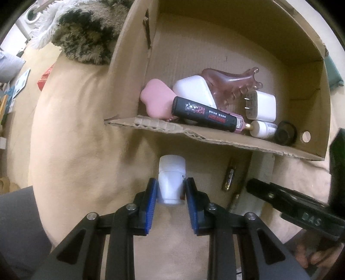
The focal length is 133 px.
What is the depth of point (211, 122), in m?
0.13
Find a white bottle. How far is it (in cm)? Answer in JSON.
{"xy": [171, 179], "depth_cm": 10.7}
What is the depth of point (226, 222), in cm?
6.2
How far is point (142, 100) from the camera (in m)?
0.14
